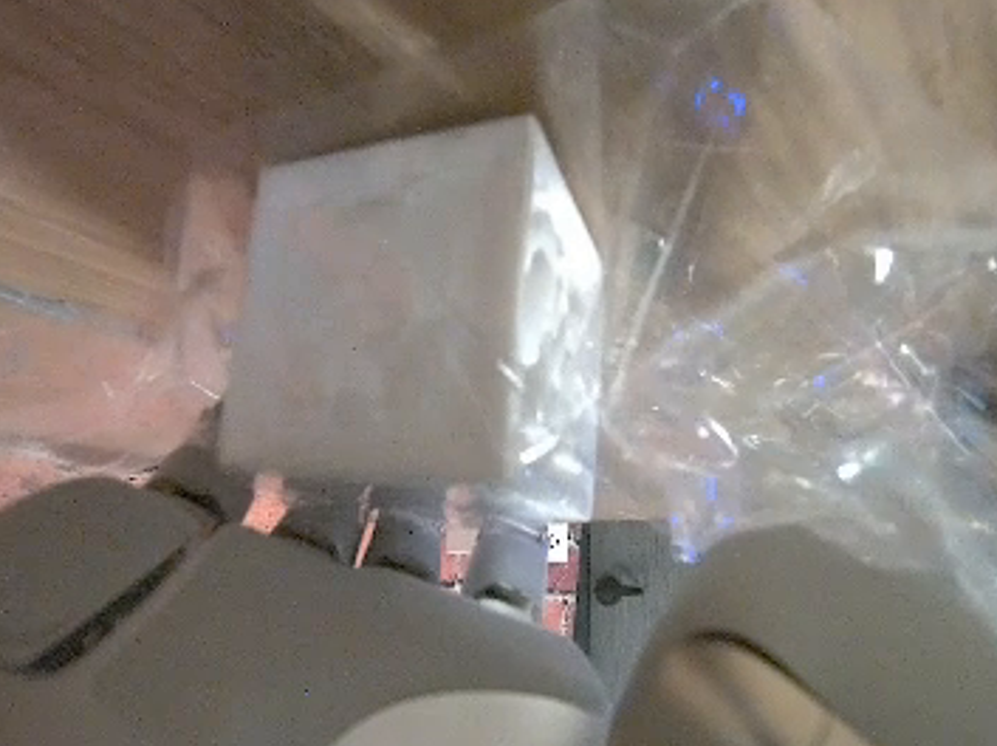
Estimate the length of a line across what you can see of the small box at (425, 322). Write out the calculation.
Actual size ≈ 4.7 cm
Endpoints: (402, 484), (454, 129)
Size in the image = sqrt((454 - 402)^2 + (484 - 129)^2) = 359 px
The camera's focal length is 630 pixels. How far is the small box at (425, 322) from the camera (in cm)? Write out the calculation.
Depth = focal length * actual size / size in the image = 630 * 4.7 / 359 = 8.2 cm
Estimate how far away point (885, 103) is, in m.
0.092
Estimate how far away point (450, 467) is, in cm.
8.4
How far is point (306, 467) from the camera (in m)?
0.093
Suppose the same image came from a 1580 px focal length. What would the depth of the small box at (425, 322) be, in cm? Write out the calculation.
Depth = focal length * actual size / size in the image = 1580 * 4.7 / 359 = 20.7 cm
